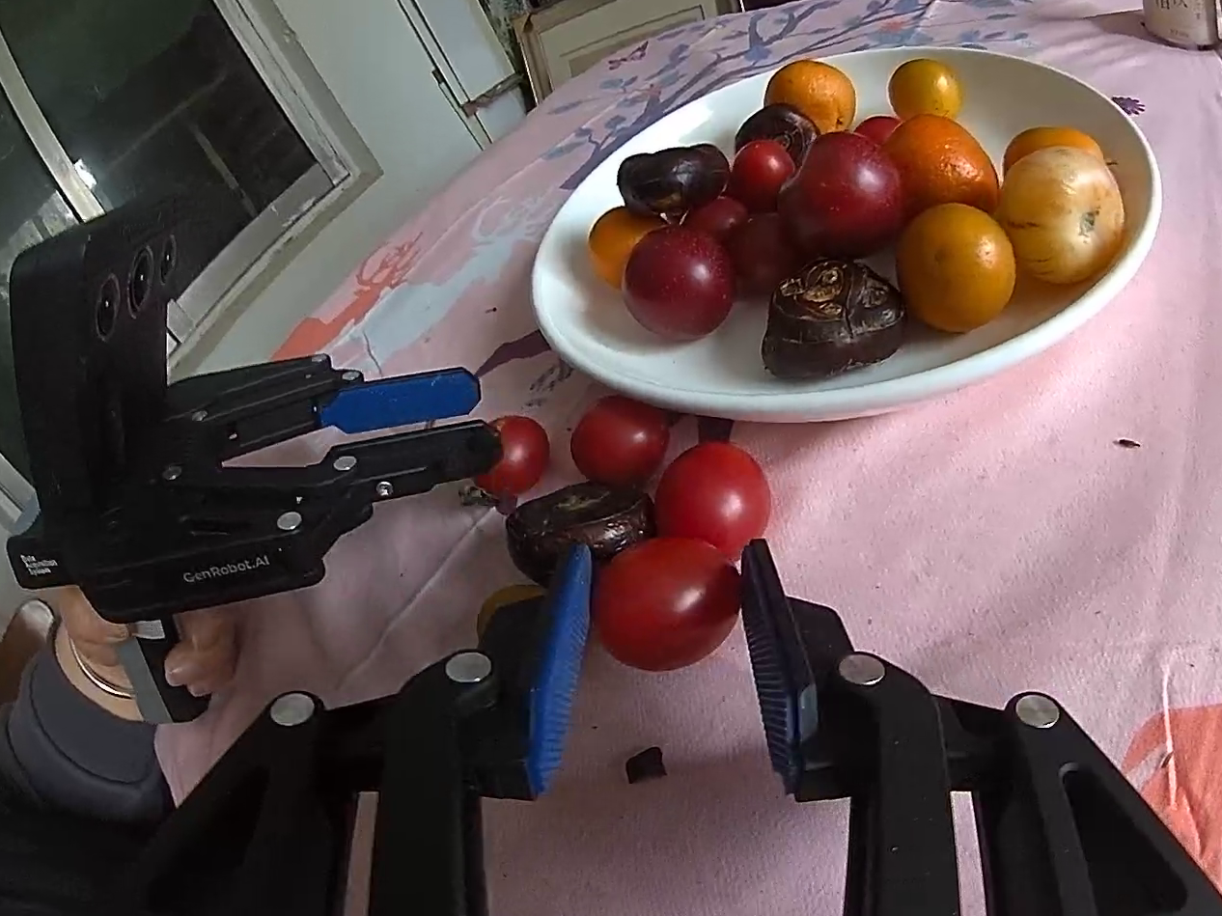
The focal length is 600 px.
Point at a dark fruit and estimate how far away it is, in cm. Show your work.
Position in the image: (577, 522)
Edges: (509, 555), (647, 494)
Apparent size = sqrt((647 - 509)^2 + (555 - 494)^2) = 151 px
True size: about 4.2 cm
Distance from the camera = focal length * true size / apparent size = 600 * 4.2 / 151 = 16.7 cm
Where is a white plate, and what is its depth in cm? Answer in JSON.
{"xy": [857, 397], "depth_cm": 13.3}
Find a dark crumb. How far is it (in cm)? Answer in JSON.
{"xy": [645, 763], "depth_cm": 12.4}
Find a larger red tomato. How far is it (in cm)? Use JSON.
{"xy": [669, 604], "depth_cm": 11.8}
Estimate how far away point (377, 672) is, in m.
0.174
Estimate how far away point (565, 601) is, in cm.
9.9
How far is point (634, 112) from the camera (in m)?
0.465
